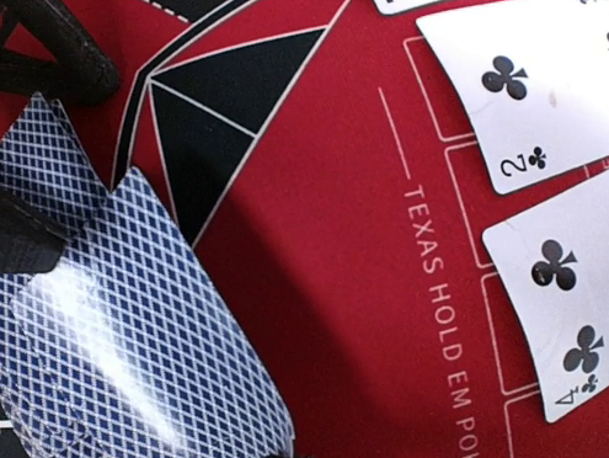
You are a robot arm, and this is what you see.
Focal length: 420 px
is the spot at pixel x=206, y=35 further away than 20 centimeters from cam
(1) Yes
(2) No
Answer: (2)
Work out how far the spot at pixel x=206, y=35 is from the spot at pixel x=176, y=285.
(1) 4.2 centimeters
(2) 8.3 centimeters
Answer: (2)
What's the distance to the spot at pixel x=432, y=415 from the camera position?
(1) 10.4 centimeters
(2) 75.8 centimeters
(3) 39.1 centimeters
(4) 20.2 centimeters
Answer: (1)
What is the Euclidean distance between the spot at pixel x=101, y=356 and the spot at pixel x=432, y=415?
(1) 4.9 centimeters
(2) 8.9 centimeters
Answer: (2)
Guess how far the spot at pixel x=551, y=81 is from the lens.
(1) 7.1 centimeters
(2) 10.8 centimeters
(3) 4.7 centimeters
Answer: (2)
Camera distance of the spot at pixel x=176, y=285?
(1) 14.7 centimeters
(2) 9.7 centimeters
Answer: (2)
How far back from the lens is the spot at pixel x=10, y=288?
(1) 42.5 centimeters
(2) 9.2 centimeters
(3) 19.8 centimeters
Answer: (2)
Along the viewing direction, how far away is the spot at pixel x=165, y=237?
(1) 9.8 centimeters
(2) 18.3 centimeters
(3) 5.2 centimeters
Answer: (1)
